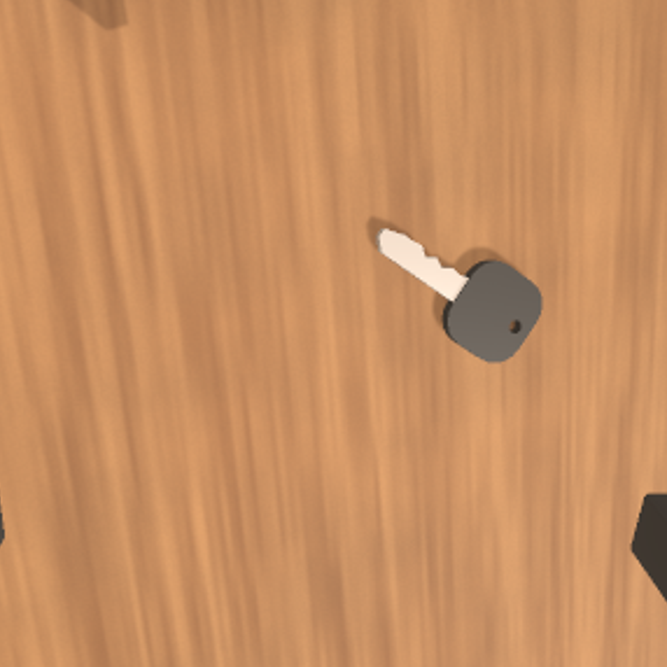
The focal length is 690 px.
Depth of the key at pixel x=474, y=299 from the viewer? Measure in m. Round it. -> Roughly 0.19 metres from the viewpoint.
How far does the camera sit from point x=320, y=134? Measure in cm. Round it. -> Somewhere near 17 centimetres.
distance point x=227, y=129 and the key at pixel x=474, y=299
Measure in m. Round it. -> Roughly 0.08 metres.
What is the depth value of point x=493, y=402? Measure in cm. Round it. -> Roughly 21 centimetres.
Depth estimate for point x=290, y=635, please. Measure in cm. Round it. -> 21 centimetres, roughly.
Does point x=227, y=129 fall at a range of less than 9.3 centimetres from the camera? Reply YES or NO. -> NO
